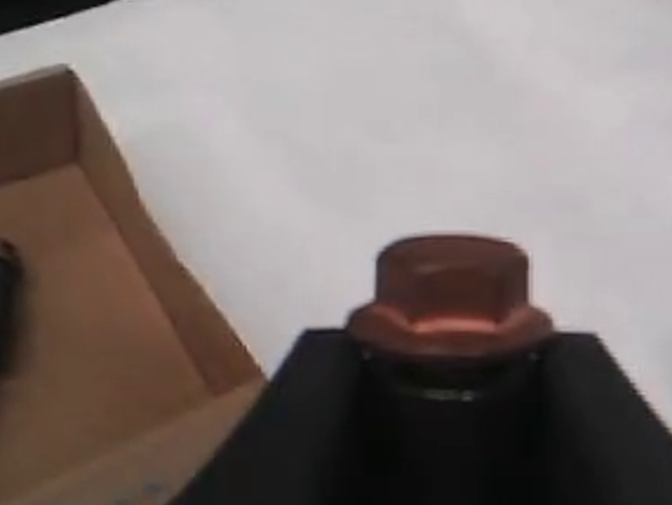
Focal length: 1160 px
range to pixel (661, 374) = 16.4 inches
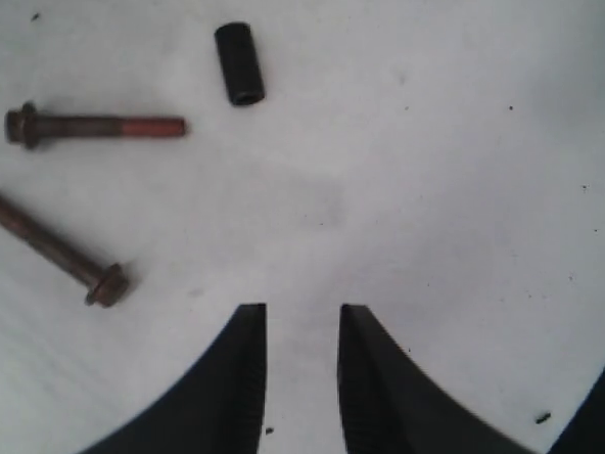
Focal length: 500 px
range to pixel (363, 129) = 10.5 inches
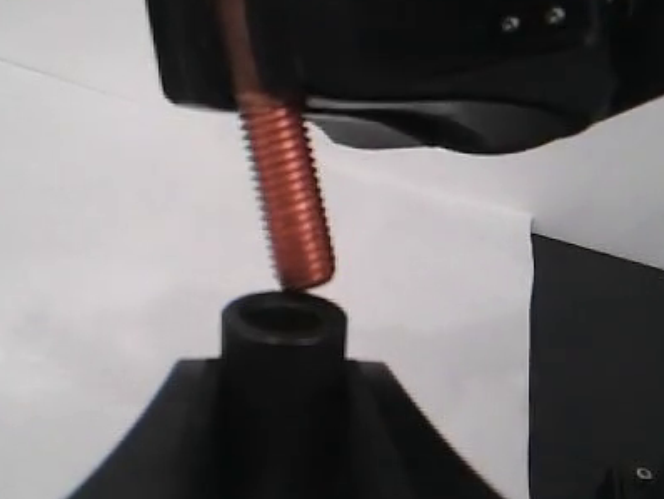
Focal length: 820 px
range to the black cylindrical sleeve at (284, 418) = 4.2 inches
